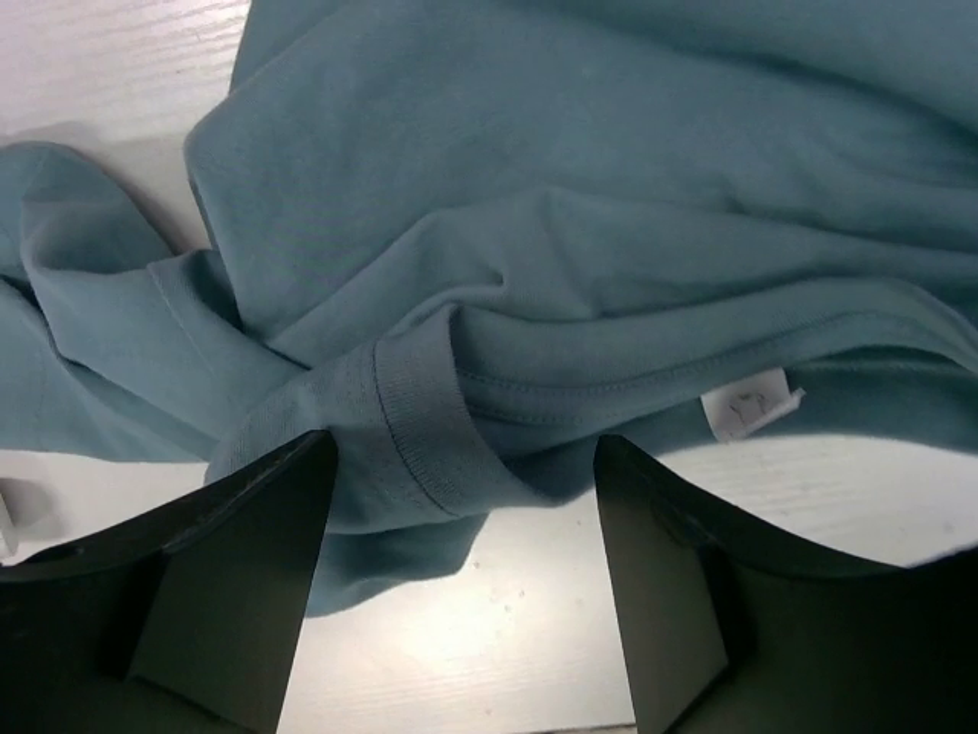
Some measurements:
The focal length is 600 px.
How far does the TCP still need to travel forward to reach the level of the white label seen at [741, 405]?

Close to 22 mm.

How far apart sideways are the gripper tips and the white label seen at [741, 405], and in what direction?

Something like 81 mm to the right.

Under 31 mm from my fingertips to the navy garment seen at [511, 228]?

Nope.

